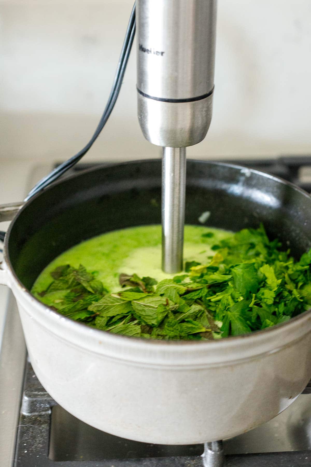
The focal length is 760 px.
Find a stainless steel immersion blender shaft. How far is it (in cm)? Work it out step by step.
Position in the image: (173, 208)
Endpoints: (172, 273), (174, 147)
Size in the image = √((174 − 172)² + (273 − 147)²) = 126 px
Actual size ≈ 11.3 cm
Distance from the camera = focal length × actual size / size in the image = 760 × 11.3 / 126 = 68.2 cm
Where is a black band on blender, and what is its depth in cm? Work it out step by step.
Position in the image: (176, 100)
Endpoints: (137, 91), (211, 95)
Size in the image = √((211 − 137)² + (95 − 91)²) = 74 px
Actual size ≈ 5.8 cm
Distance from the camera = focal length × actual size / size in the image = 760 × 5.8 / 74 = 59.6 cm
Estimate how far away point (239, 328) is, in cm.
61.1
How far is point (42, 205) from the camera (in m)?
0.74
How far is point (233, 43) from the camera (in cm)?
95.0
